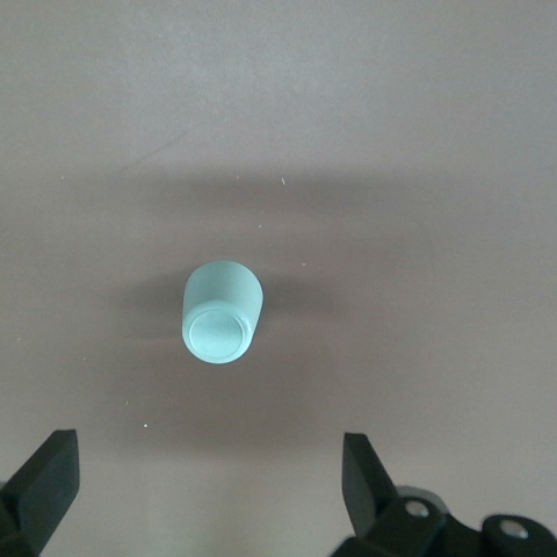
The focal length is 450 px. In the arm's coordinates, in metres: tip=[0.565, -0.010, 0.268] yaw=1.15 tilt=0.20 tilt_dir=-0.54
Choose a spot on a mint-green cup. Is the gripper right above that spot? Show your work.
Mint-green cup: pixel (223, 296)
Going straight down, the gripper lands at: (237, 254)
Gap right in the picture ≈ -0.010 m
Gap up in the picture ≈ -0.017 m
Picture right, in the arm's axes = (cos(yaw), sin(yaw)) = (cos(1.15), sin(1.15)) = (0.408, 0.913)
Picture up, in the arm's axes = (-sin(yaw), cos(yaw)) = (-0.913, 0.408)
Move = gap right * picture right + gap up * picture up = -0.010 * (0.408, 0.913) + (-0.017) * (-0.913, 0.408) = (0.011, -0.016) m
New position = tip + move = (0.565, -0.010) + (0.011, -0.016) = (0.576, -0.026) m
Distance to move = sqrt(0.011^2 + (-0.016)^2) = 0.019 m
Lined up (within 0.02 m)? 0.019 < 0.02, so yes
